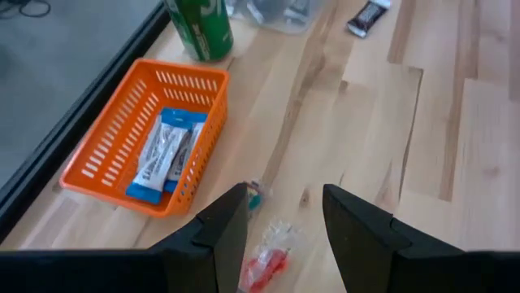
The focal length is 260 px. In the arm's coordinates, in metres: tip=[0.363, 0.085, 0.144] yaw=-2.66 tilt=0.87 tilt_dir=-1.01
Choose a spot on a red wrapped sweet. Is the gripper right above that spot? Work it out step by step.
Red wrapped sweet: at (266, 262)
Spot straight below the gripper: (290, 251)
Gap right in the image ~ -0.021 m
Gap up in the image ~ -0.009 m
Image right, in the arm's axes = (cos(yaw), sin(yaw)) = (cos(-2.66), sin(-2.66)) = (-0.886, -0.463)
Image up, in the arm's axes = (-sin(yaw), cos(yaw)) = (0.463, -0.886)
Move = gap right * image right + gap up * image up = -0.021 * (-0.886, -0.463) + (-0.009) * (0.463, -0.886) = (0.014, 0.018) m
New position = tip + move = (0.363, 0.085) + (0.014, 0.018) = (0.377, 0.103) m
Distance to move = sqrt(0.014**2 + 0.018**2) = 0.023 m
Lined up (within 0.02 m)? 0.023 >= 0.02, so no
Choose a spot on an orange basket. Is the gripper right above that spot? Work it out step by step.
Orange basket: at (114, 139)
Spot straight below the gripper: (290, 251)
Gap right in the image ~ -0.176 m
Gap up in the image ~ 0.106 m
Image right, in the arm's axes = (cos(yaw), sin(yaw)) = (cos(-2.66), sin(-2.66)) = (-0.886, -0.463)
Image up, in the arm's axes = (-sin(yaw), cos(yaw)) = (0.463, -0.886)
Move = gap right * image right + gap up * image up = -0.176 * (-0.886, -0.463) + 0.106 * (0.463, -0.886) = (0.205, -0.012) m
New position = tip + move = (0.363, 0.085) + (0.205, -0.012) = (0.568, 0.073) m
Distance to move = sqrt(0.205**2 + (-0.012)**2) = 0.205 m
Lined up (within 0.02 m)? 0.205 >= 0.02, so no
